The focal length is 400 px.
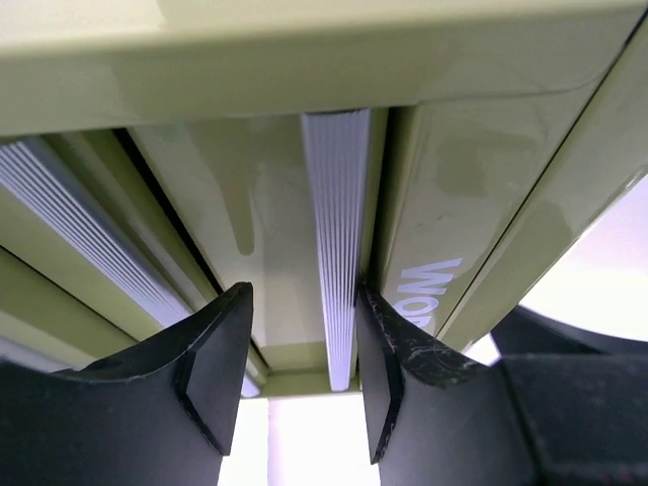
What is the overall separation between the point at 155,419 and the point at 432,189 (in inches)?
2.90

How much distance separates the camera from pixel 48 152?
0.08 m

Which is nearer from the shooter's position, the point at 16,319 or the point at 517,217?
the point at 517,217

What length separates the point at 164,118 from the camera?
0.07 metres

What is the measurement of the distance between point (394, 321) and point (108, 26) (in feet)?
0.28

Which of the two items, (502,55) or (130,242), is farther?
(130,242)

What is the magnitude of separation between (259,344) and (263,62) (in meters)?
0.18

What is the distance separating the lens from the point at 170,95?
6.4 cm

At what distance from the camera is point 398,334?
9.3cm

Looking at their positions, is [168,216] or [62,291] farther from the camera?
[62,291]

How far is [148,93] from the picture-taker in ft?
0.21

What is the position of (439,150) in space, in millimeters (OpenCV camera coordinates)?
(25, -20, 81)

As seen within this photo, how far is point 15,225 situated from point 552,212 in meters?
0.14

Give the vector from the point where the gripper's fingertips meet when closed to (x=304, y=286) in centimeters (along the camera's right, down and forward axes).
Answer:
(0.1, -0.2, 0.5)

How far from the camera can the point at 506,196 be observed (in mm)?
96

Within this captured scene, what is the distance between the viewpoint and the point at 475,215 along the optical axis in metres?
0.10

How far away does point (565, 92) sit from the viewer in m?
0.07

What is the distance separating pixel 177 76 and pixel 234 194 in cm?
4.4

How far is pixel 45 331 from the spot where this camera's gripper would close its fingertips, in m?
0.10

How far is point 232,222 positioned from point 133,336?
11.9 cm

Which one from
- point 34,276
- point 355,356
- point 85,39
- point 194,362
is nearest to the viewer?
point 85,39

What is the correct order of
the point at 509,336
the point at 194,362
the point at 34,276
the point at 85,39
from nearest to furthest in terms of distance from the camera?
the point at 85,39 → the point at 194,362 → the point at 34,276 → the point at 509,336

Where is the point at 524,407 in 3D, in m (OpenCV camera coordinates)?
(0.018, 0.014, 0.034)

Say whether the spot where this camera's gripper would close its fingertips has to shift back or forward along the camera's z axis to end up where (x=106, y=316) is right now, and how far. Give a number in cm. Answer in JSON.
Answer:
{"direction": "forward", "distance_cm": 2.4}

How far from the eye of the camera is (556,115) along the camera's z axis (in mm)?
74

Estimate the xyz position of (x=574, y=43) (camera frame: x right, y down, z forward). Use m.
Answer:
(0.039, -0.031, 0.059)

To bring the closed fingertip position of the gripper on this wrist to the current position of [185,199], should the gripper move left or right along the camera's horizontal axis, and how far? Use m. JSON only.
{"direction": "left", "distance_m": 0.029}
